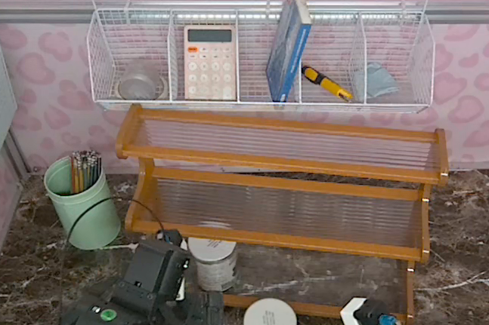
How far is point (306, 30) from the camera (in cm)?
85.3
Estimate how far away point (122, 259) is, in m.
1.091
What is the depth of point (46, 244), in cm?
111.1
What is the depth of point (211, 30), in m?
0.959
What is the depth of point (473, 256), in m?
1.088
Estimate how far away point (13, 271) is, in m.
1.073
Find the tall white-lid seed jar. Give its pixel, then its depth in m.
(270, 323), 0.881 m
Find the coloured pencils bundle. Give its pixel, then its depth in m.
(85, 165), 1.009 m
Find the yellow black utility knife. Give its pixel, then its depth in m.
(310, 72), 1.000 m
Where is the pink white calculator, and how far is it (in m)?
(210, 53), 0.956 m
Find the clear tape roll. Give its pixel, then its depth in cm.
(136, 86), 98.0 cm
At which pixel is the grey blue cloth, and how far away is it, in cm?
(379, 82), 102.5 cm
